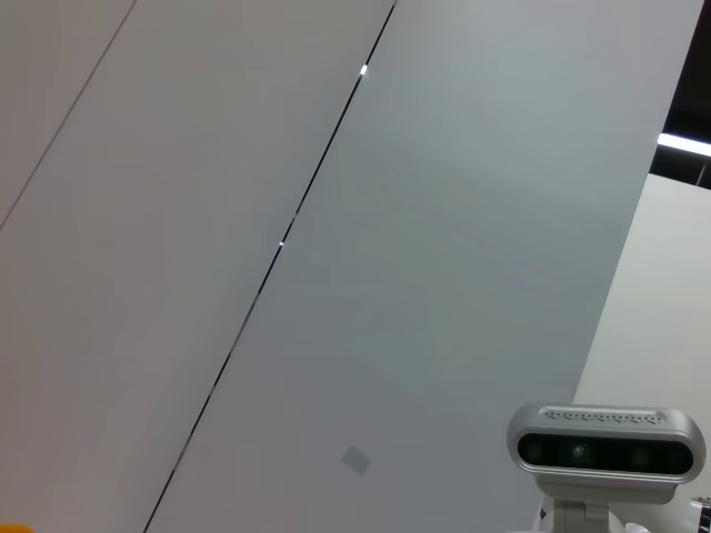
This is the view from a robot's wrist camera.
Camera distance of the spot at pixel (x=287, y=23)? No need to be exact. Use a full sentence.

The camera sees the spot at pixel (x=287, y=23) at a depth of 714 millimetres.

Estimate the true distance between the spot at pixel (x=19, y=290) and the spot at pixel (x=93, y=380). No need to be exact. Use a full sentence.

The distance of the spot at pixel (x=19, y=290) from the spot at pixel (x=93, y=380) is about 140 millimetres.

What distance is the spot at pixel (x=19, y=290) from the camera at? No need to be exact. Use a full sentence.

The distance from the camera to the spot at pixel (x=19, y=290) comes out to 500 millimetres.

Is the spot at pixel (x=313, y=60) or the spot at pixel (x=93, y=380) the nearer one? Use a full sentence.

Weighing the spot at pixel (x=313, y=60) against the spot at pixel (x=93, y=380) for camera distance, the nearer is the spot at pixel (x=93, y=380).

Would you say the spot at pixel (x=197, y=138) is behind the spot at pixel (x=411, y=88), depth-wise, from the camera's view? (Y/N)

N

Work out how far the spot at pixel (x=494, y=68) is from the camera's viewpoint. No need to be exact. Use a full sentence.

The photo places the spot at pixel (x=494, y=68) at a depth of 899 millimetres.

